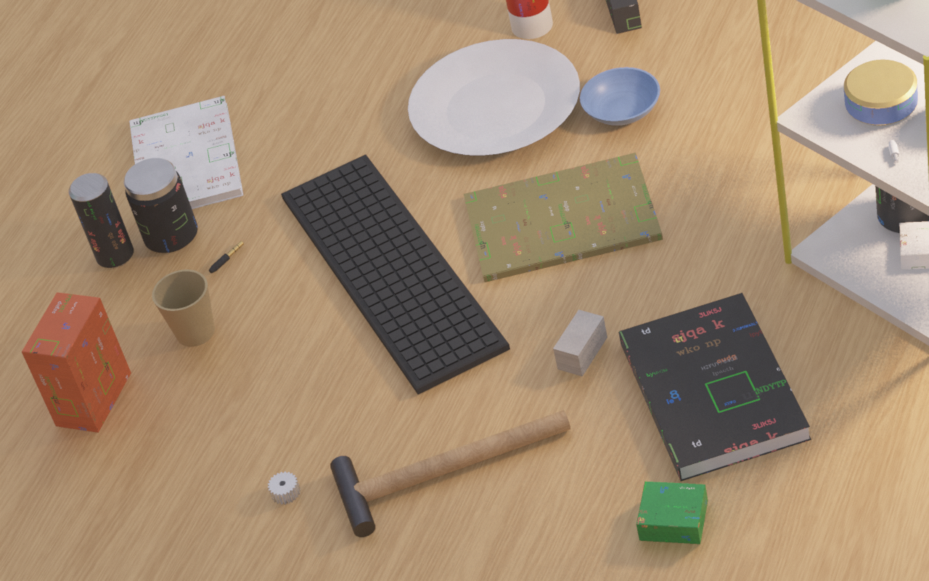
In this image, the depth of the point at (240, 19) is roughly 11.2ft.
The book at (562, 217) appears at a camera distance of 9.8ft.
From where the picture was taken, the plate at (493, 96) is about 10.4ft away.
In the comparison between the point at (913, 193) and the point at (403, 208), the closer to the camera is the point at (913, 193).
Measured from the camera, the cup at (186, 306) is 9.7ft away.
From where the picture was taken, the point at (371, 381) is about 9.3ft away.
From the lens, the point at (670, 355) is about 9.0ft away.
